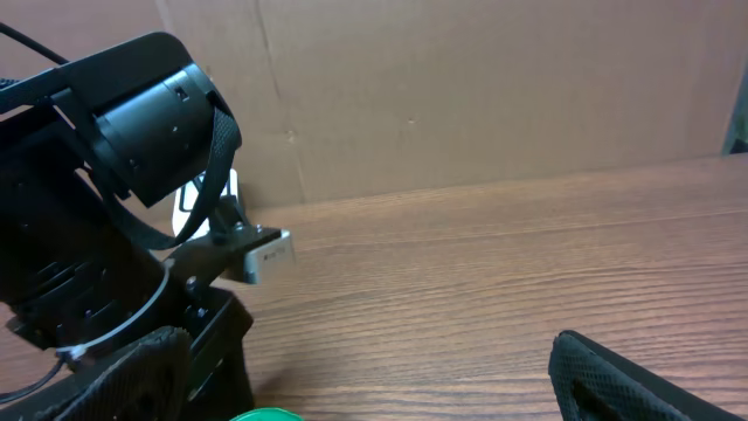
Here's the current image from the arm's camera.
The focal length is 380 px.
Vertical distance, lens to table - 10.0 inches.
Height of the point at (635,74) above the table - 5.5 inches.
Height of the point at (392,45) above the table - 8.9 inches.
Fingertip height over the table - 7.2 inches.
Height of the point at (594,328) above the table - 0.0 inches.
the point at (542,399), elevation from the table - 0.0 inches.
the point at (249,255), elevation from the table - 5.4 inches.
